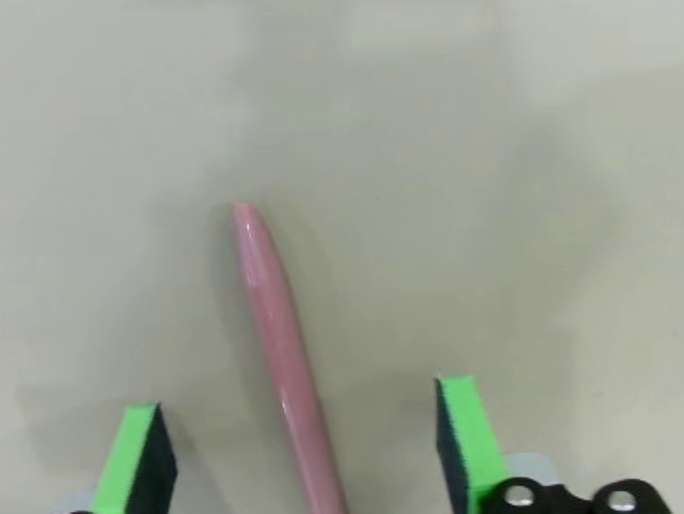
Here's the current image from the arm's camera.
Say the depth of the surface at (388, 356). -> About 0.156 meters.
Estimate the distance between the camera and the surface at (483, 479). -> About 0.111 meters.
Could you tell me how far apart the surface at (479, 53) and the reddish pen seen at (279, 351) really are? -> About 0.084 meters.
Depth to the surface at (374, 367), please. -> About 0.157 meters.
